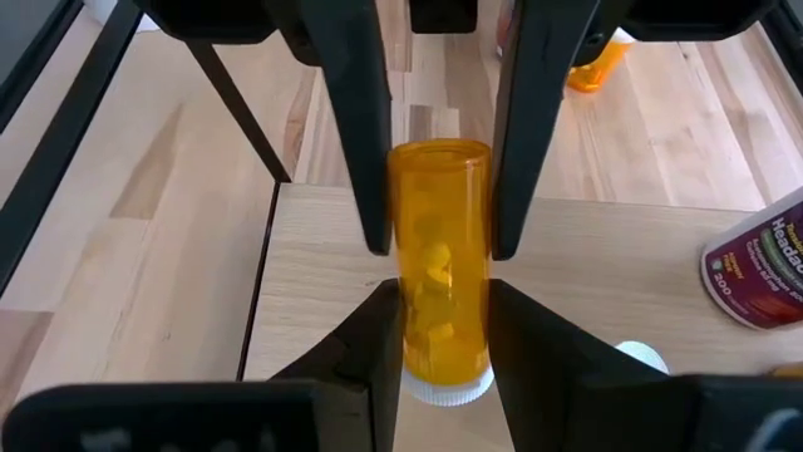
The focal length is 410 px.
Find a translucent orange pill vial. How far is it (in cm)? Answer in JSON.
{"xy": [439, 167], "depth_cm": 8.7}
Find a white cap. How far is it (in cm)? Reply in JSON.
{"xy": [436, 394], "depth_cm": 10.3}
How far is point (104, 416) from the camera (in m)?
0.035
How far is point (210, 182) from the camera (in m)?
0.298
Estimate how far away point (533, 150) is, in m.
0.097
